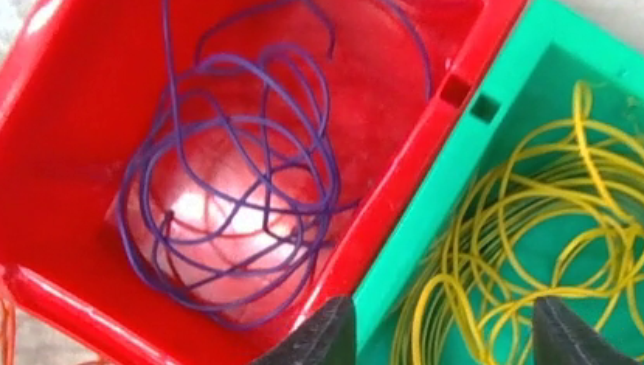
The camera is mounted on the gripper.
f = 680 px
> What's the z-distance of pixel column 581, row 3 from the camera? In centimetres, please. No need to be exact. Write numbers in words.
Twenty-five centimetres.
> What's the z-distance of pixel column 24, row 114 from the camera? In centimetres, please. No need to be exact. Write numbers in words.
Twenty-two centimetres.
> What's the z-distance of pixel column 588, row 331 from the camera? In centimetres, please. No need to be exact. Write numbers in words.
Eleven centimetres.
